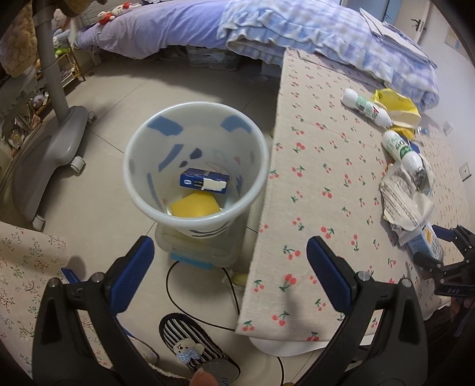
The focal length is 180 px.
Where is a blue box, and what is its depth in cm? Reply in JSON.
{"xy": [195, 178], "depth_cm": 33.4}
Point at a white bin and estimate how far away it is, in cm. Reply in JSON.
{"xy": [207, 136], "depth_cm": 30.8}
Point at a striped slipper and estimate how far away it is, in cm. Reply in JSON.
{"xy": [180, 332], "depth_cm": 31.0}
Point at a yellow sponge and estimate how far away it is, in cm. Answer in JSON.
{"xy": [200, 204], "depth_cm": 33.9}
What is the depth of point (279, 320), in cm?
12.7
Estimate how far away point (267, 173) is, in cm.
20.5
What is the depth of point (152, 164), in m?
0.280
